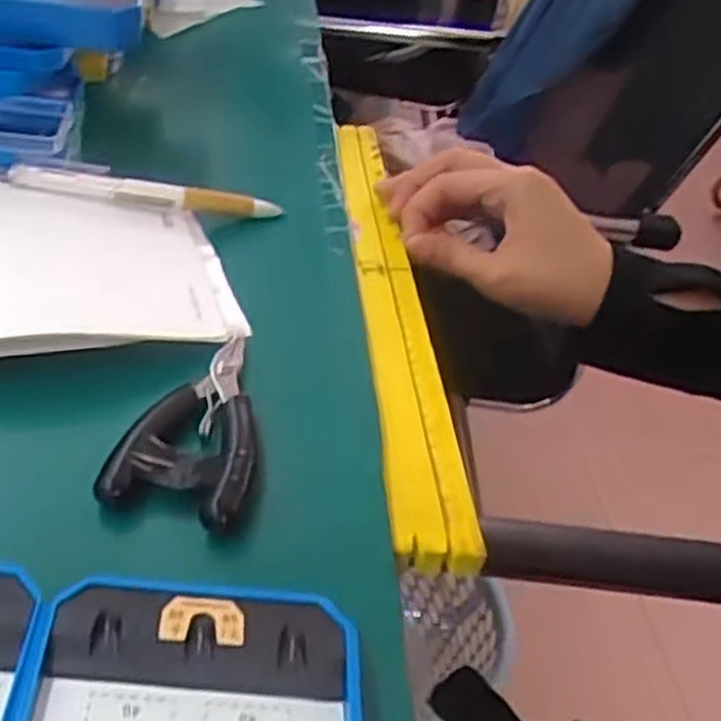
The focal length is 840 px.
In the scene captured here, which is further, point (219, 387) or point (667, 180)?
point (667, 180)

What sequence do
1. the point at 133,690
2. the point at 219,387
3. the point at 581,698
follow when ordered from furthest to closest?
the point at 581,698
the point at 219,387
the point at 133,690

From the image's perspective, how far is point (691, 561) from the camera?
49.3cm

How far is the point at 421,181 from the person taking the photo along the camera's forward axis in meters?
0.448

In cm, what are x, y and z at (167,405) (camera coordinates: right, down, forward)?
(-7.2, 1.7, 31.0)

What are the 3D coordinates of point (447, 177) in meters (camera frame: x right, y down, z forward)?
(0.045, -0.096, 0.441)

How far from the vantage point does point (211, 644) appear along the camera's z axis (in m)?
0.240

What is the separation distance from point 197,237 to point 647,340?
0.228 m

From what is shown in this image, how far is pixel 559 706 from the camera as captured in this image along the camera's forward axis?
2.308 feet

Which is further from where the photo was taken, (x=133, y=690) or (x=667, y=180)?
(x=667, y=180)

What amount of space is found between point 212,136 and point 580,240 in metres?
0.318

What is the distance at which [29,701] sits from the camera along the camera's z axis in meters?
0.221

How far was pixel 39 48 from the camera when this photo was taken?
0.396 meters

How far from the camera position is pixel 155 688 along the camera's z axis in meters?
0.231

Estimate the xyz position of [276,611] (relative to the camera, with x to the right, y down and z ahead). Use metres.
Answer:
(-0.025, 0.073, 0.251)

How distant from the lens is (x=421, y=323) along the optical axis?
0.386 m

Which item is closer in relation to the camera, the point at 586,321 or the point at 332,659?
the point at 332,659

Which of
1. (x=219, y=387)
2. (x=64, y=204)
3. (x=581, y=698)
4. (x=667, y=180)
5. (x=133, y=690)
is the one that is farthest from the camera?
(x=667, y=180)

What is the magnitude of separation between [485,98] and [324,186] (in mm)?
646

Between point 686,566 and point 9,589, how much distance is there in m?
0.377

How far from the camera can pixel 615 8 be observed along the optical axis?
0.937m

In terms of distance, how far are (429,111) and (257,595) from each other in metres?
1.793

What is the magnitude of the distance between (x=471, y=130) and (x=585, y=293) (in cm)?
72.6
